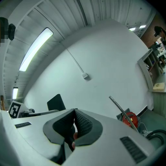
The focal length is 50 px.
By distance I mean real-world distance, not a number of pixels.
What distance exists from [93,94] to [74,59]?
0.796 m

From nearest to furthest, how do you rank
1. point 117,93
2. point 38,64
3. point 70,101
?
point 117,93 < point 70,101 < point 38,64

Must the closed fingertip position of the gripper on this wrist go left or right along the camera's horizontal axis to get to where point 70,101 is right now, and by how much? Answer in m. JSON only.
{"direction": "left", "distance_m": 0.214}

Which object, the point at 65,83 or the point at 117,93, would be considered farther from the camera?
the point at 65,83

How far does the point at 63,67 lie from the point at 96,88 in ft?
2.682

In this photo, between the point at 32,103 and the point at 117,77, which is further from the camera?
the point at 32,103

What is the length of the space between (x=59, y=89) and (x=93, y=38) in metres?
1.426

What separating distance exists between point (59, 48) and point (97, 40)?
1011 millimetres

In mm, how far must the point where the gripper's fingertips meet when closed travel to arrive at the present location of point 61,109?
81

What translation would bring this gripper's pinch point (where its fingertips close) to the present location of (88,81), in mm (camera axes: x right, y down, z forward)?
(127, -79, 789)

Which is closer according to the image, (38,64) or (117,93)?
(117,93)

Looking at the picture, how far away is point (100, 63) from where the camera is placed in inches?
34.23

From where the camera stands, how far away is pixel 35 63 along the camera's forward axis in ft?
3.564

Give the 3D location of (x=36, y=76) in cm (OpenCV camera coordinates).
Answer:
(-158.6, -21.3, 122.9)

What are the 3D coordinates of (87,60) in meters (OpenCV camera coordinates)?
(0.088, -0.450, 0.923)

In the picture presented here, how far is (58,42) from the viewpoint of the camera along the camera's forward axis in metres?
1.067

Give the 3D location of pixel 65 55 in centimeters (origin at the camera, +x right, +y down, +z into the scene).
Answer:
(-40.7, -66.4, 103.1)

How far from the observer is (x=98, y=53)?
88.8 centimetres

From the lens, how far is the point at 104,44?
869mm

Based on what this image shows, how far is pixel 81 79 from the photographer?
91.9cm

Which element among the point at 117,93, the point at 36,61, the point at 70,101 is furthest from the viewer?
the point at 36,61

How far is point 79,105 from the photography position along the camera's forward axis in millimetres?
890

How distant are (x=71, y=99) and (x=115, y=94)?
820mm

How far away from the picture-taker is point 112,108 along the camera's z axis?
2.551 ft

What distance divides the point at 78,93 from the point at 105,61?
0.778 meters

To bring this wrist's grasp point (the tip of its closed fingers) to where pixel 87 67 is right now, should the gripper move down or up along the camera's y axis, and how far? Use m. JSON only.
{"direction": "up", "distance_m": 0.338}

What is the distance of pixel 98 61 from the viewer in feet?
2.875
